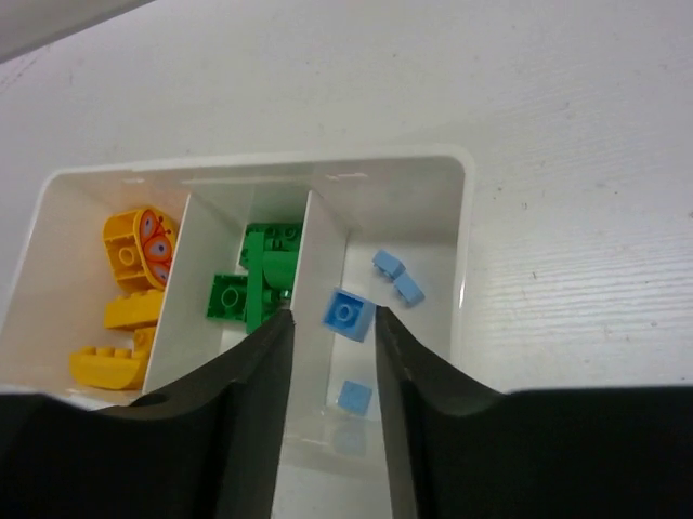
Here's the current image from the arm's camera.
the small blue brick near (350, 313) distance from lens (cm): 20
range to the small light-blue brick near (386, 262) from gripper tips (cm): 12
